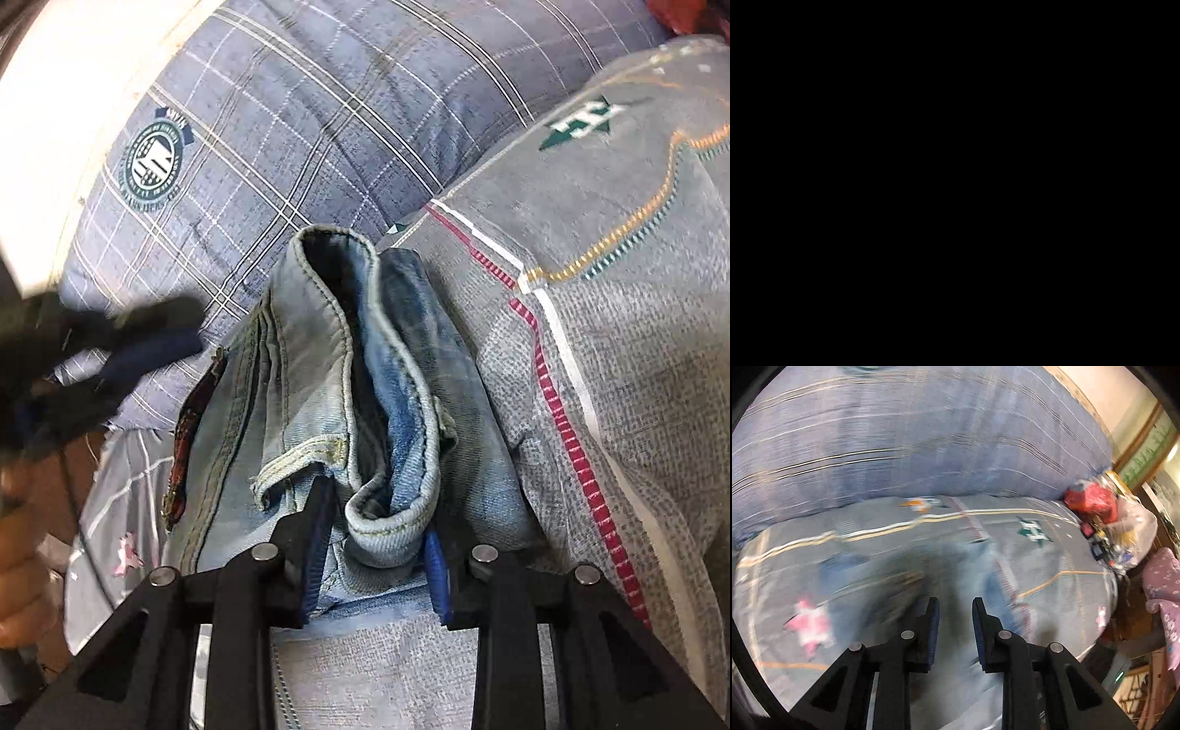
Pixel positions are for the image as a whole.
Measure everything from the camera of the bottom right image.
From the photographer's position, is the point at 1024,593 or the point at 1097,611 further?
the point at 1097,611

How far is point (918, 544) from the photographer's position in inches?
10.86

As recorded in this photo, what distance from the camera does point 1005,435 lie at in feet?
1.06

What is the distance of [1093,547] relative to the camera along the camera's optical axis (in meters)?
0.45

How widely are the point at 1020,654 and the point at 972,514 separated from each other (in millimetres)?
324

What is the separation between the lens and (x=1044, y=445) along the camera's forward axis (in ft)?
1.25

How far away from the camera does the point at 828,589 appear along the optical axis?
19.3cm

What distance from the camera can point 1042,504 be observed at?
19.60 inches

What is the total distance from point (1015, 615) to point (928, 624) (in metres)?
0.20

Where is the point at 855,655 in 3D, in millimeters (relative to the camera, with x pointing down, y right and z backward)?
(45, -45, -59)

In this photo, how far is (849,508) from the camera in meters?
0.29

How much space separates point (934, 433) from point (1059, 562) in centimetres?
38.6

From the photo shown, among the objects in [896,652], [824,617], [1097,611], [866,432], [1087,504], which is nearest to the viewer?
[896,652]

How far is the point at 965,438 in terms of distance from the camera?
0.982ft

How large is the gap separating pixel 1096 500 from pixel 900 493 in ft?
2.28

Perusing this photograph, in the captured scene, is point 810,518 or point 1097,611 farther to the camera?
point 1097,611

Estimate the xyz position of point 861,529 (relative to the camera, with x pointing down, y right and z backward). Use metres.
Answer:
(-0.049, -0.162, -0.262)
